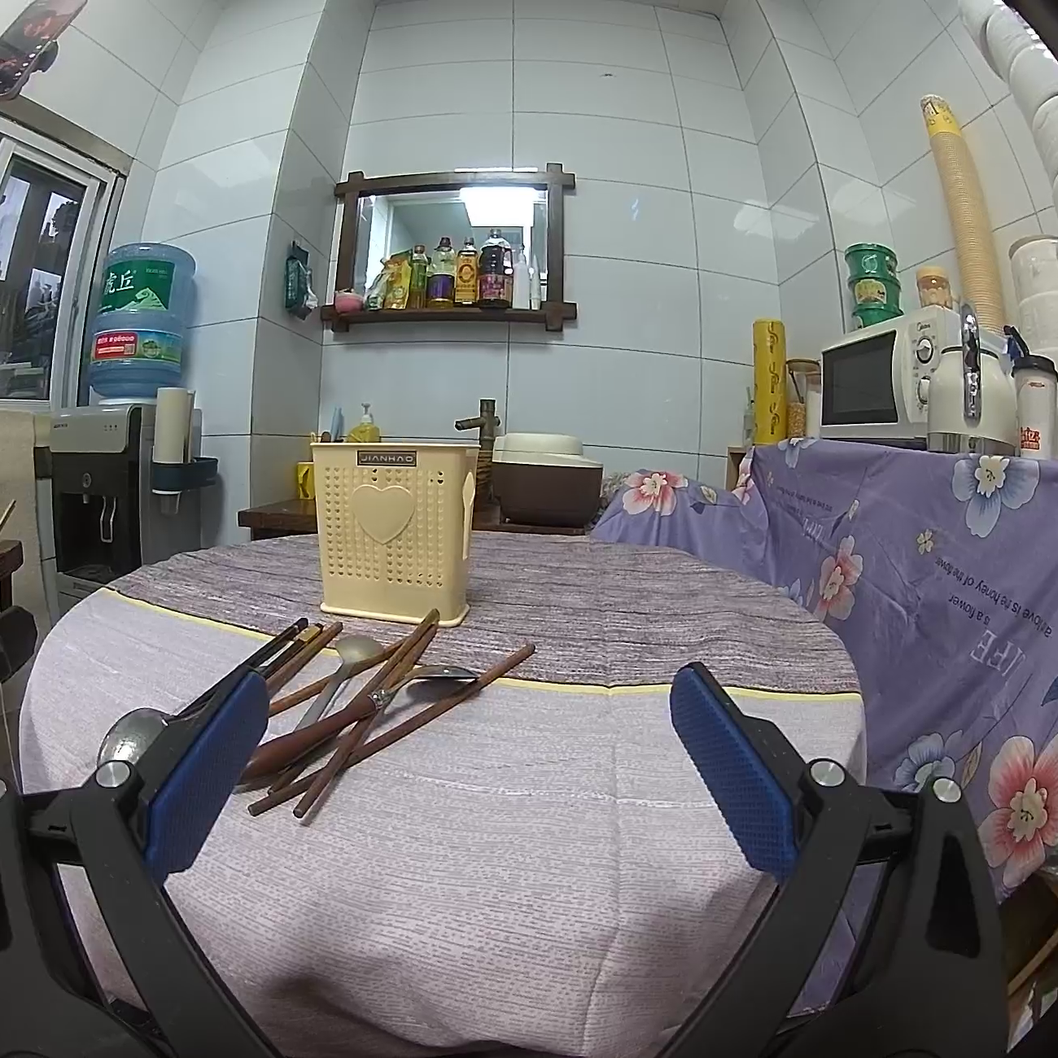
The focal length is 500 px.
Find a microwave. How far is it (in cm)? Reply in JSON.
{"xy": [872, 373], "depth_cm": 74.6}
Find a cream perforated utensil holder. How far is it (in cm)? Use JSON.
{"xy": [392, 504], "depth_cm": 41.3}
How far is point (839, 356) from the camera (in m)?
0.868
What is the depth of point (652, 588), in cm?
54.2
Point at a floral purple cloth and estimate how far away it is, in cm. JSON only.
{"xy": [844, 519], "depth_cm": 71.9}
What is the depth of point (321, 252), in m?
1.375
